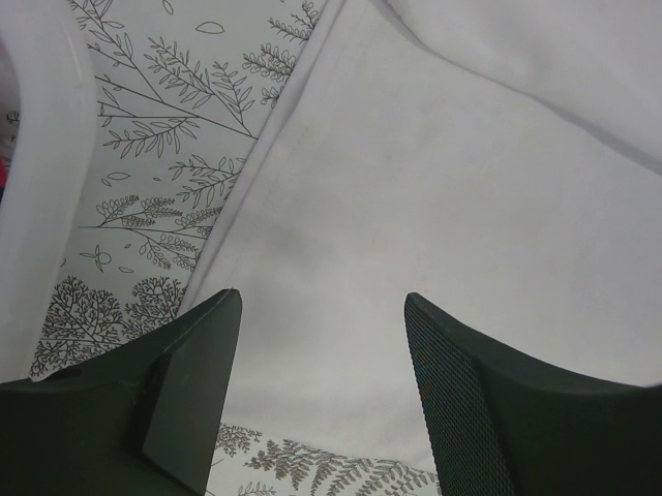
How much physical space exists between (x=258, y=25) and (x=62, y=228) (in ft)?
0.43

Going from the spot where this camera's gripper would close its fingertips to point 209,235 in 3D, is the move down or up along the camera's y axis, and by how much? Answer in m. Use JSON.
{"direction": "up", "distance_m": 0.026}

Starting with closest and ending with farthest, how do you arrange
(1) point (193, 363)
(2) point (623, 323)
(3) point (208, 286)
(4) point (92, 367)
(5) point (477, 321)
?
(4) point (92, 367) → (1) point (193, 363) → (3) point (208, 286) → (5) point (477, 321) → (2) point (623, 323)

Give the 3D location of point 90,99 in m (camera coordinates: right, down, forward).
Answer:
(-0.049, -0.032, 0.084)

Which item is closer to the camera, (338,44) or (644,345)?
(338,44)

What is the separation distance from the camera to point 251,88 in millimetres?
182

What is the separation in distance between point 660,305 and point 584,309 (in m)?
0.06

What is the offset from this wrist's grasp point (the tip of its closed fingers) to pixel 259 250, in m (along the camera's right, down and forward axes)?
(-0.031, -0.019, 0.054)

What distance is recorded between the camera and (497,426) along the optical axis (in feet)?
0.23

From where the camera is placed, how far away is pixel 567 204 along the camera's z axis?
235mm

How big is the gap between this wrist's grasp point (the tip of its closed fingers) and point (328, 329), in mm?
79

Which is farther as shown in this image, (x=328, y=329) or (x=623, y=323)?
(x=623, y=323)

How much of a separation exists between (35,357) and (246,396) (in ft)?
0.35

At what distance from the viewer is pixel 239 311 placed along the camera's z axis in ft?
0.52

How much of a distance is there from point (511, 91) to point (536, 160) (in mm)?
41

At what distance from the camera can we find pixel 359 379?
0.24m

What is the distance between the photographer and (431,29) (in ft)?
0.63

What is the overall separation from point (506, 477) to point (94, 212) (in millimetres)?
185

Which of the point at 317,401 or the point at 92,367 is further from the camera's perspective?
the point at 317,401

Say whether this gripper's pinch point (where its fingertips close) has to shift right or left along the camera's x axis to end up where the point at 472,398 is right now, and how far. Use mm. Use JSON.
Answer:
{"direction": "right", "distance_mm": 32}

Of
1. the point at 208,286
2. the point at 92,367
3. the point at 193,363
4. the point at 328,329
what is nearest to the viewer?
the point at 92,367

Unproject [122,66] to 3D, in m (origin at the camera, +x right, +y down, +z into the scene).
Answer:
(-0.084, -0.078, 0.169)

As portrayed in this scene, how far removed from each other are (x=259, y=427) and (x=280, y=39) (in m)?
0.20

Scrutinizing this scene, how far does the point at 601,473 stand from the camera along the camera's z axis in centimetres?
4.9

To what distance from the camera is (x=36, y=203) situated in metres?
0.09

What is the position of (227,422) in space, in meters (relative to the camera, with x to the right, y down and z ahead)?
(-0.054, 0.096, 0.227)

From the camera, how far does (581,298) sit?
10.09 inches
